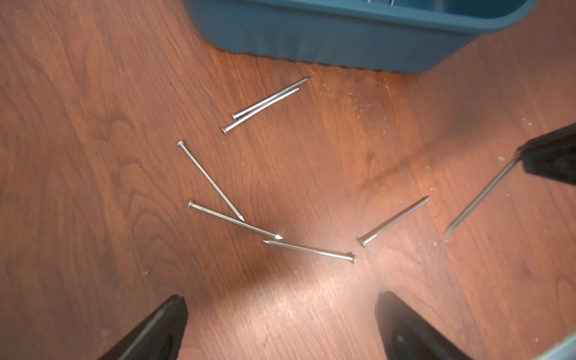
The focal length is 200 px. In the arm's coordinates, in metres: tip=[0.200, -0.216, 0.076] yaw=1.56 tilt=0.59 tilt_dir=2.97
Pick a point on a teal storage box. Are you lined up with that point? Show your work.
Teal storage box: at (403, 36)
Spot straight below the gripper: (275, 260)
Gap right in the picture ≈ 0.077 m
Gap up in the picture ≈ 0.140 m
Picture right, in the arm's axes = (cos(yaw), sin(yaw)) = (cos(1.56), sin(1.56)) = (0.011, 1.000)
Picture up, in the arm's axes = (-sin(yaw), cos(yaw)) = (-1.000, 0.011)
Move = gap right × picture right + gap up × picture up = 0.077 × (0.011, 1.000) + 0.140 × (-1.000, 0.011) = (-0.139, 0.079) m
New position = tip + move = (0.200, -0.216) + (-0.139, 0.079) = (0.061, -0.137) m
Distance to move = √((-0.139)² + 0.079²) = 0.160 m
Lined up (within 0.02 m)? 0.160 ≥ 0.02, so no
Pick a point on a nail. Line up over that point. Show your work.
Nail: at (181, 143)
Spot straight below the gripper: (275, 260)
Gap right in the picture ≈ -0.074 m
Gap up in the picture ≈ 0.087 m
Picture right, in the arm's axes = (cos(yaw), sin(yaw)) = (cos(1.56), sin(1.56)) = (0.011, 1.000)
Picture up, in the arm's axes = (-sin(yaw), cos(yaw)) = (-1.000, 0.011)
Move = gap right × picture right + gap up × picture up = -0.074 × (0.011, 1.000) + 0.087 × (-1.000, 0.011) = (-0.088, -0.073) m
New position = tip + move = (0.200, -0.216) + (-0.088, -0.073) = (0.112, -0.289) m
Distance to move = √((-0.088)² + (-0.073)²) = 0.114 m
Lined up to begin with (within 0.02 m)? 0.114 ≥ 0.02, so no
